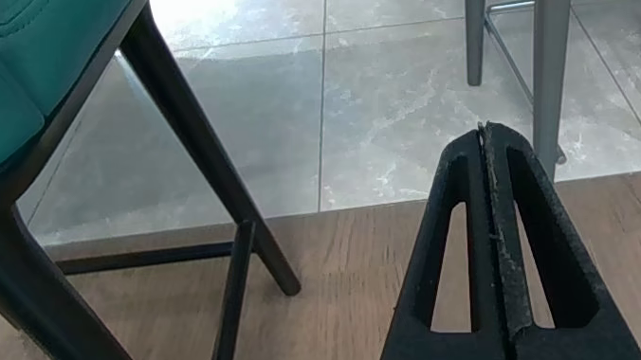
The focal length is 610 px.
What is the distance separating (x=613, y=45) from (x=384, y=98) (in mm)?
563

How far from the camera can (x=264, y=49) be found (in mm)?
1565

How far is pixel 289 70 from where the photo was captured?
1479 millimetres

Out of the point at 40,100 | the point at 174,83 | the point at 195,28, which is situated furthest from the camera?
the point at 195,28

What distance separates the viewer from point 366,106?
1326 mm

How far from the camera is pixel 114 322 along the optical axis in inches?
40.54

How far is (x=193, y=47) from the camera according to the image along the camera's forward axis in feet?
5.332

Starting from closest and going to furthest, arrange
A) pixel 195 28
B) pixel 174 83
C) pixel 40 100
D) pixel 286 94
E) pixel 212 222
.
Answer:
pixel 40 100, pixel 174 83, pixel 212 222, pixel 286 94, pixel 195 28

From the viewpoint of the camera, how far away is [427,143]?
120.0 cm

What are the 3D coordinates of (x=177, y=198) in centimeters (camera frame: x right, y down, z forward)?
(-25.8, 3.4, 121.1)

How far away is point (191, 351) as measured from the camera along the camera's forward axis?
0.959 metres

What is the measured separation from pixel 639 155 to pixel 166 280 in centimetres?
86.7

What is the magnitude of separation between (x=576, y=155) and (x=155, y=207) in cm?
79.2

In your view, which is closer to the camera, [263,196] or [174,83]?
[174,83]

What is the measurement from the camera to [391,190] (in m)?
1.119

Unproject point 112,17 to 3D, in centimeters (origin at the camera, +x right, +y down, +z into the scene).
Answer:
(-14.6, -11.7, 47.1)

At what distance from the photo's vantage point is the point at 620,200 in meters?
0.994

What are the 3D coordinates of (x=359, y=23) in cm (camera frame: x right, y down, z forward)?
(10.6, -40.8, 159.1)

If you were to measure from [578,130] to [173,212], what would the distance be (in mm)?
788

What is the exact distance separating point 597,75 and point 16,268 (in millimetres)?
1195

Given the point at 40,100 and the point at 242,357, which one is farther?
the point at 242,357

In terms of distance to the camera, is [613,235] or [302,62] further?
[302,62]

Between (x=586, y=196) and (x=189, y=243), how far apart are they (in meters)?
0.700
